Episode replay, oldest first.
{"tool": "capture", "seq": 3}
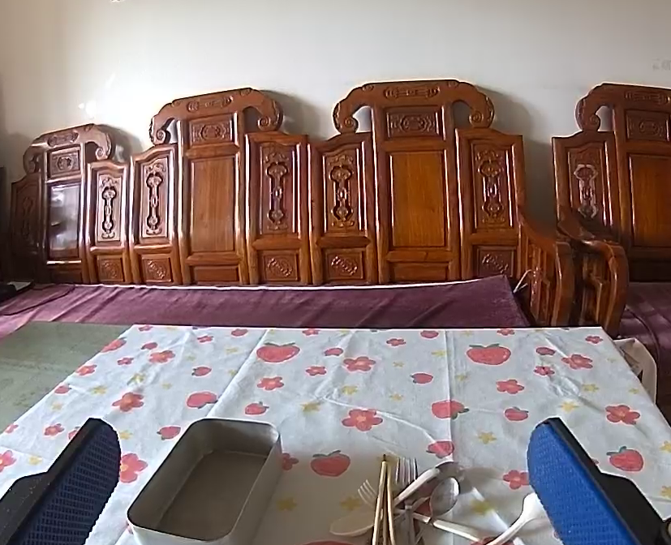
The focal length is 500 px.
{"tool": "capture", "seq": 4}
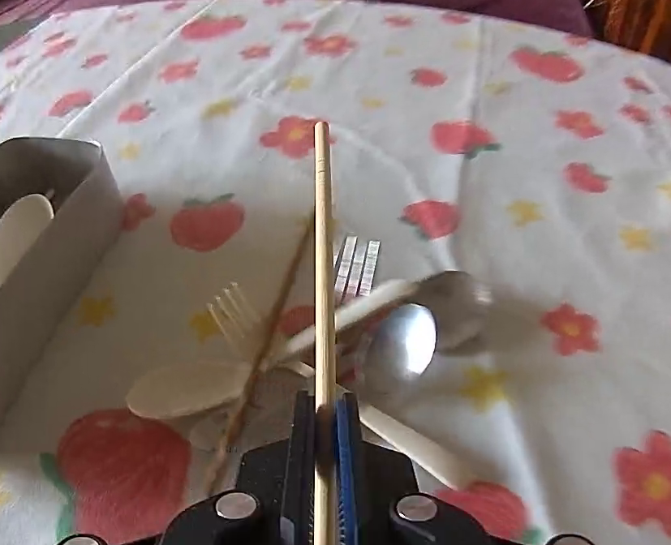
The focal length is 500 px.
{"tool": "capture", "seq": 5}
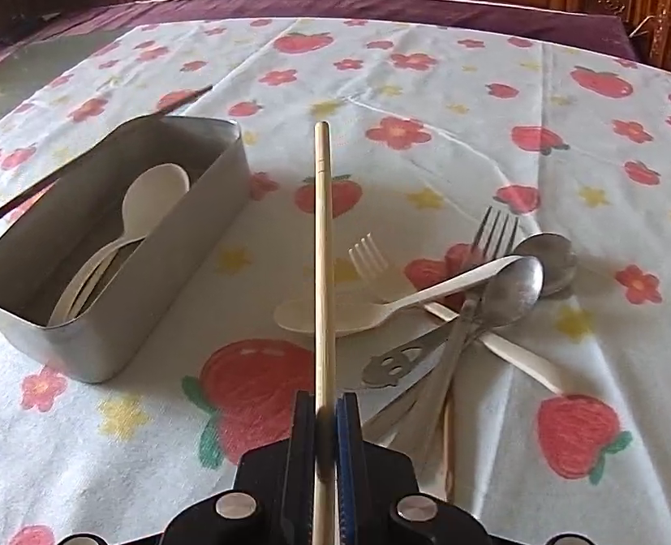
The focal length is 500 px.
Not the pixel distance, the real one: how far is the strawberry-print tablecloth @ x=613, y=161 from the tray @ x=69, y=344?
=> Around 44 cm.
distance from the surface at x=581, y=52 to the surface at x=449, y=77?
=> Around 23 cm.
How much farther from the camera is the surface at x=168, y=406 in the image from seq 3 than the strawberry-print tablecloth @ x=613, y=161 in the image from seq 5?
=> 36 cm.
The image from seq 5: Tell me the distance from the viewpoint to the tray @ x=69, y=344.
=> Around 24 cm.
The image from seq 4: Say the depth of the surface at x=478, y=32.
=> Around 51 cm.
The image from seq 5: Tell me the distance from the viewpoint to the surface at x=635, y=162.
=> Around 38 cm.
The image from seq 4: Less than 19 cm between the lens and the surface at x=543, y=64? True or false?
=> False.
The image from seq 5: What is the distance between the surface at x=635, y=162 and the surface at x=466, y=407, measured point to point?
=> Around 30 cm.
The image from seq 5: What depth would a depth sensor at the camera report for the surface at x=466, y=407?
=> Around 24 cm.
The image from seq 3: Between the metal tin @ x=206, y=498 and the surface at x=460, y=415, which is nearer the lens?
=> The metal tin @ x=206, y=498.
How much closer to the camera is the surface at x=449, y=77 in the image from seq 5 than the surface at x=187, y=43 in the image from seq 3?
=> 116 cm.
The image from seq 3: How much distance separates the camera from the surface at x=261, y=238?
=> Around 168 cm.
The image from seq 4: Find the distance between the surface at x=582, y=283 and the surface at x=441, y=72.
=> Around 26 cm.
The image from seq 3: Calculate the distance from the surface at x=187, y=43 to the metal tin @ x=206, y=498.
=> Around 164 cm.
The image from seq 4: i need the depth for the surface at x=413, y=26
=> Around 51 cm.
